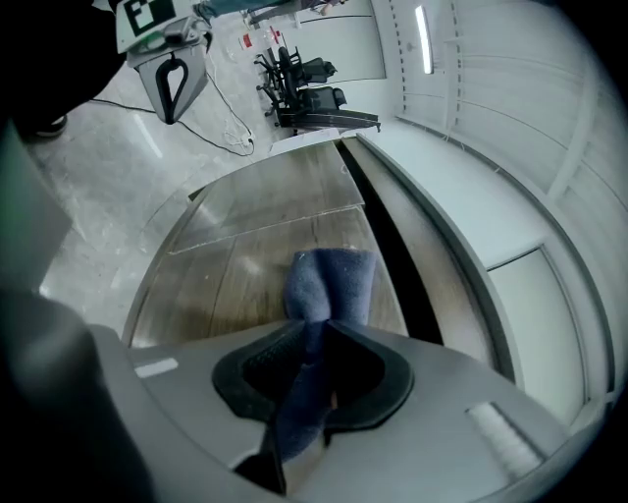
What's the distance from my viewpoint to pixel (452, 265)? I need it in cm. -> 11.7
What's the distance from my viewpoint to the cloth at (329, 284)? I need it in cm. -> 12.5
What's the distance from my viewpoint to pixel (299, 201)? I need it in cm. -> 25.4
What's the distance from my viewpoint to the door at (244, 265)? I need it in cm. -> 18.8
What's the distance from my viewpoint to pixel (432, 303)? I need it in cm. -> 10.5
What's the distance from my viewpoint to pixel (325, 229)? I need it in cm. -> 19.4
